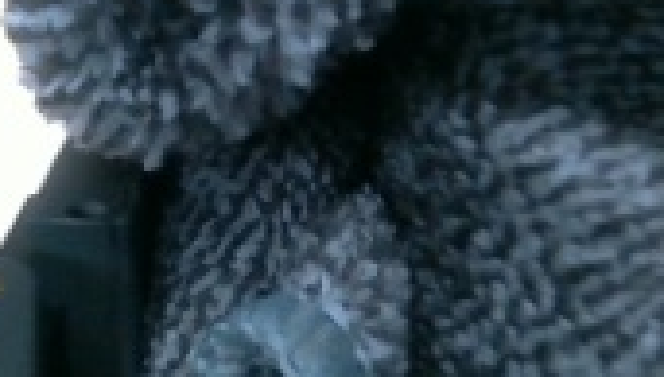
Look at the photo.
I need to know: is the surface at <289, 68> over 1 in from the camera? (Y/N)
Y
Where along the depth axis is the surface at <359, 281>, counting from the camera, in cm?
around 7.3 cm
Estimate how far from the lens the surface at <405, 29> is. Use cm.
around 7.0 cm
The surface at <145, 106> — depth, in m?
around 0.063 m
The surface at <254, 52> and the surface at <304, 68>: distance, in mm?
around 4 mm
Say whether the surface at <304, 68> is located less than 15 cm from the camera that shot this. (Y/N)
Y
